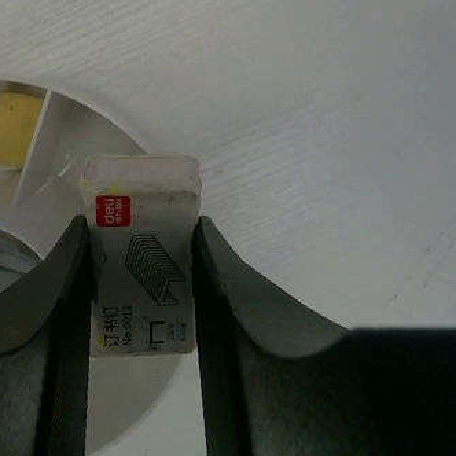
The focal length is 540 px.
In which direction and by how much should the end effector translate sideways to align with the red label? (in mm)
left by 7 mm
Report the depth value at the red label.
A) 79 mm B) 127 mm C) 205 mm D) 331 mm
B
